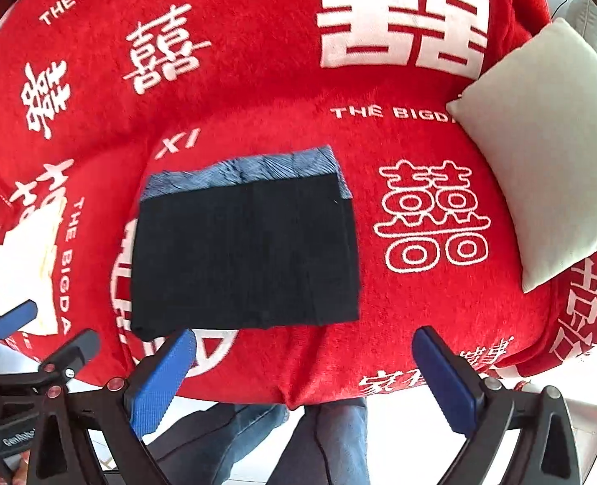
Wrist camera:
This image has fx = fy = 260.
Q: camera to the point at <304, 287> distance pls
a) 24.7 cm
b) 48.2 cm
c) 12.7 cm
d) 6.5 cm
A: a) 24.7 cm
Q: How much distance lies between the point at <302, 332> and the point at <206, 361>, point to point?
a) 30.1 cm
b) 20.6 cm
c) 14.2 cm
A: c) 14.2 cm
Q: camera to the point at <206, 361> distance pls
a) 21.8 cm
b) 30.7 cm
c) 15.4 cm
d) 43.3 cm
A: b) 30.7 cm
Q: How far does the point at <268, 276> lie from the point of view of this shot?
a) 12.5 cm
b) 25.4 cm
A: b) 25.4 cm
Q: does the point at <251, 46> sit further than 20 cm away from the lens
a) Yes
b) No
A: a) Yes
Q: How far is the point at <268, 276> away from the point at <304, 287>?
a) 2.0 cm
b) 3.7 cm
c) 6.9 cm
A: b) 3.7 cm
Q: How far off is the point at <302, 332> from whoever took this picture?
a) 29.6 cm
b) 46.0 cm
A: a) 29.6 cm
